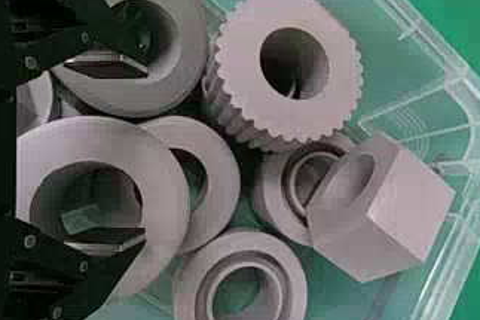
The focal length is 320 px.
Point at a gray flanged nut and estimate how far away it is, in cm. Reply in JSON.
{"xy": [381, 201], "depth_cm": 18.1}
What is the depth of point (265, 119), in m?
0.199
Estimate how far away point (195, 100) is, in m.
0.261
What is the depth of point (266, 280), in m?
0.263
